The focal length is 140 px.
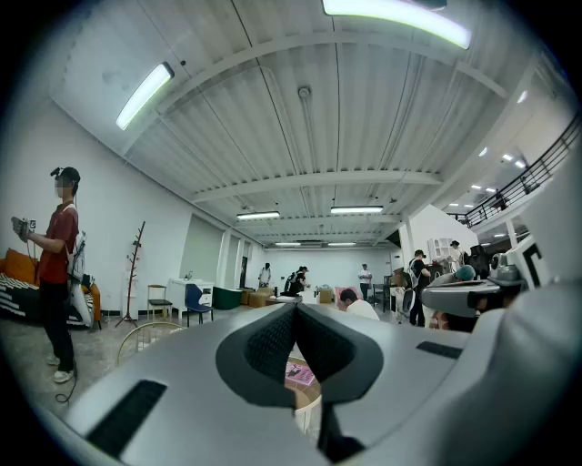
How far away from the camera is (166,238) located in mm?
2473

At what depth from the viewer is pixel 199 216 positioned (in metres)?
3.48

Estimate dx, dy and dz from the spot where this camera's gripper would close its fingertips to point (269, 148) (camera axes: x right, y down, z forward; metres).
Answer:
(-0.335, -1.322, 1.728)

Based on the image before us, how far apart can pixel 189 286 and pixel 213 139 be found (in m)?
2.50

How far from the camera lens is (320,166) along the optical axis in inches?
84.83

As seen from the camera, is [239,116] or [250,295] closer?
[239,116]

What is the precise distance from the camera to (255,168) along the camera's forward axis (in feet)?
7.43

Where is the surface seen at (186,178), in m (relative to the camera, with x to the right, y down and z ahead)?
(-2.235, -1.183, 2.407)

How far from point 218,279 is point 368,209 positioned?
4.71 meters

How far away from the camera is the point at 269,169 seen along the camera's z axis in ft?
7.51

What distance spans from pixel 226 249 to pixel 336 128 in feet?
14.81

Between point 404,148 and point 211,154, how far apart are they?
9.896 feet

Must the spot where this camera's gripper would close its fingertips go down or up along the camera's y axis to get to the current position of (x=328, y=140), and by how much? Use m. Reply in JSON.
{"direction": "up", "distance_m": 1.350}

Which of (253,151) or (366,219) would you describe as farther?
(366,219)

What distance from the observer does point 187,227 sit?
10.099 feet

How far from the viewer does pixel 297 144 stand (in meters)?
1.75

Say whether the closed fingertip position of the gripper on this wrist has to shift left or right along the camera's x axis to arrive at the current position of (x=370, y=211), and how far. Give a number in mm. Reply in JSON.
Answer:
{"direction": "right", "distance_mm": 1707}

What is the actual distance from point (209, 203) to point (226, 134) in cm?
241.4

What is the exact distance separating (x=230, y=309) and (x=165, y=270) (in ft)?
6.63

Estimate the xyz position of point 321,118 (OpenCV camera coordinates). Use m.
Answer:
(0.357, -1.388, 1.350)

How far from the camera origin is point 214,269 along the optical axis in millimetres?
4005

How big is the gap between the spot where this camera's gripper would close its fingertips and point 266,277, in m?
5.03

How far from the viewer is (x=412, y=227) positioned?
2.95 meters

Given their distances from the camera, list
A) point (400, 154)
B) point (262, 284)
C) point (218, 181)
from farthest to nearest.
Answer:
point (262, 284), point (218, 181), point (400, 154)

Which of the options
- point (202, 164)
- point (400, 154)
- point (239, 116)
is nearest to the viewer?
point (239, 116)

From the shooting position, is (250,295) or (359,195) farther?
(250,295)

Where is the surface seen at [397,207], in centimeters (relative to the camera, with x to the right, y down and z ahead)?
(295.2, -73.1, 324.6)
